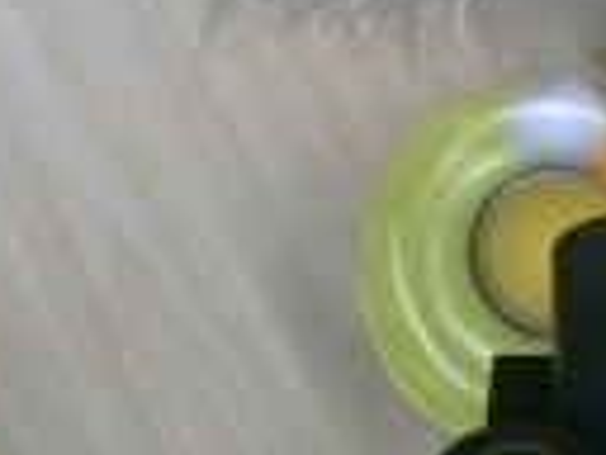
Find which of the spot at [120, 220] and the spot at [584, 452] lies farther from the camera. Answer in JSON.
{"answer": "spot at [120, 220]"}
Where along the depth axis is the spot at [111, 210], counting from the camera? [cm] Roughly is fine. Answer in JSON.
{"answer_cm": 29}
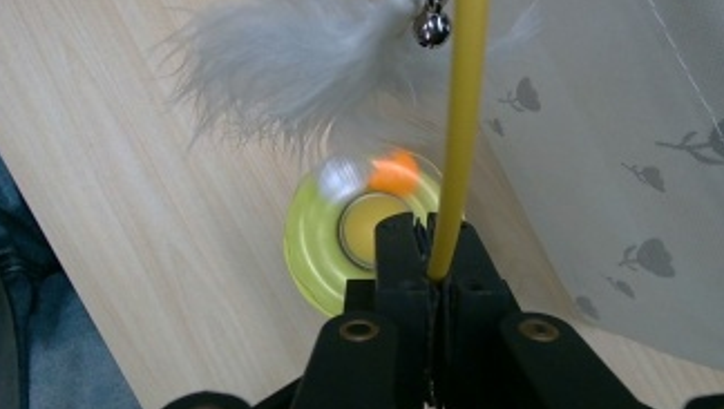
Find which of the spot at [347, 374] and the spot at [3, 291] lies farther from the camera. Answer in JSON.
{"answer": "spot at [3, 291]"}
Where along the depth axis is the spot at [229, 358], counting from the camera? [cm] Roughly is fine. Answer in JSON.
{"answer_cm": 31}
